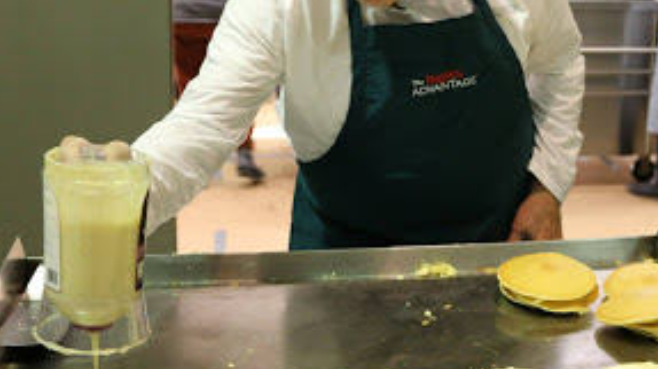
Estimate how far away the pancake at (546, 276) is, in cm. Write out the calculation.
Edge pixels: (497, 276), (595, 276)
Actual span ≈ 14.5 cm
Span in the image = 595 - 497 = 98 px
Focal length ≈ 1120 px
Distance = focal length × actual span / span in the image = 1120 × 14.5 / 98 = 165.7 cm
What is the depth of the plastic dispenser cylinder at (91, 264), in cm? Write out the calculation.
Edge pixels: (99, 153), (89, 356)
Actual span ≈ 21.3 cm
Span in the image = √((99 - 89)² + (356 - 153)²) = 203 px
Distance = focal length × actual span / span in the image = 1120 × 21.3 / 203 = 117.5 cm
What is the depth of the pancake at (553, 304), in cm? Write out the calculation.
Edge pixels: (501, 294), (598, 297)
Actual span ≈ 14.1 cm
Span in the image = √((598 - 501)² + (297 - 294)²) = 97 px
Distance = focal length × actual span / span in the image = 1120 × 14.1 / 97 = 162.8 cm
